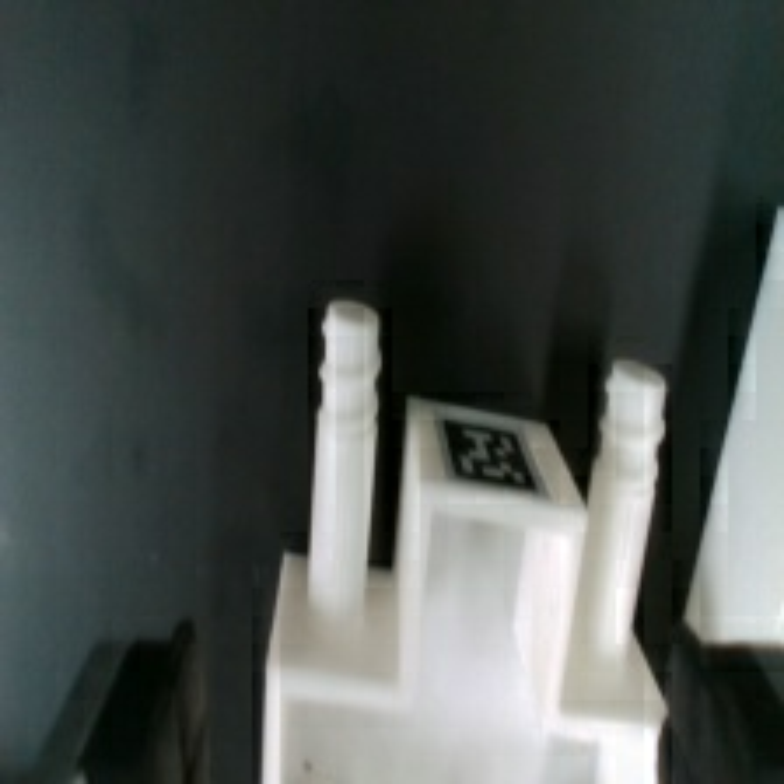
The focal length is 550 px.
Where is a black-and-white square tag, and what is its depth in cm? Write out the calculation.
Pixel: (481, 453)
Opposite edges: (445, 447), (528, 461)
Span in pixels = √((528 − 445)² + (461 − 447)²) = 84 px
True span ≈ 2.1 cm
Depth = focal length × true span / span in pixels = 550 × 2.1 / 84 = 13.8 cm
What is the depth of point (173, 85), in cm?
13.3
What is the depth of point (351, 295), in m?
0.145
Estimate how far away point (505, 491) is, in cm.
12.7
